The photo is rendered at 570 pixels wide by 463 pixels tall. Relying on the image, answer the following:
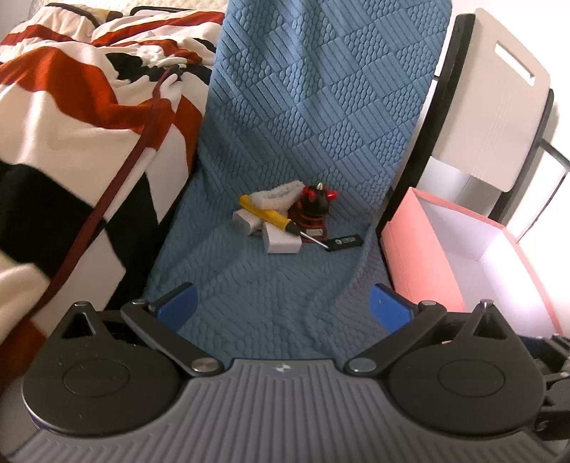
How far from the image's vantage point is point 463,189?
0.80 metres

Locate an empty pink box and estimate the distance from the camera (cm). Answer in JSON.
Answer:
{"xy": [420, 256], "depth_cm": 40.1}

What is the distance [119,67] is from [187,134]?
0.640ft

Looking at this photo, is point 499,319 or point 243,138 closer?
point 499,319

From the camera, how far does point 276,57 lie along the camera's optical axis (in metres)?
0.37

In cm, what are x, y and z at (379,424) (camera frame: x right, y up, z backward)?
(1.8, -4.0, -4.2)

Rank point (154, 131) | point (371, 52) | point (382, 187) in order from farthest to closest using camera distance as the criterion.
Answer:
point (382, 187) → point (371, 52) → point (154, 131)

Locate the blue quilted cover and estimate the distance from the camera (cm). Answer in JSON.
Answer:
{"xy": [285, 278], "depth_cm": 38.1}

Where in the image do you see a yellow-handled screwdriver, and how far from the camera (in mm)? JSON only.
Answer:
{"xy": [267, 214], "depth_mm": 422}

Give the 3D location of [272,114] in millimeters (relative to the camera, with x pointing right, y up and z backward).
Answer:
(-29, 194, -425)

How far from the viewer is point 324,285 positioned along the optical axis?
0.39 metres

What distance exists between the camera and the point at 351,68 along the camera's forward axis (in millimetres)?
390

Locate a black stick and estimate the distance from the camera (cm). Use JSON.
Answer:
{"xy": [345, 243], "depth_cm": 47.2}

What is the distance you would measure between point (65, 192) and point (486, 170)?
757mm

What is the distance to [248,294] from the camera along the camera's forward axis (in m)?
0.34

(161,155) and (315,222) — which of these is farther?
(315,222)

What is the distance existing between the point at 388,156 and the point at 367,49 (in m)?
0.20

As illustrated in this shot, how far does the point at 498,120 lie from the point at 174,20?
1025 mm

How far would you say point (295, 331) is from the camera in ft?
1.04

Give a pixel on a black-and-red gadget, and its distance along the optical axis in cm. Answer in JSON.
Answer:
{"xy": [314, 210], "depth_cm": 45.1}

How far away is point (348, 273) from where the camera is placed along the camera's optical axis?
0.43 metres

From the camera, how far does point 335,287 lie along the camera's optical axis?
15.48 inches
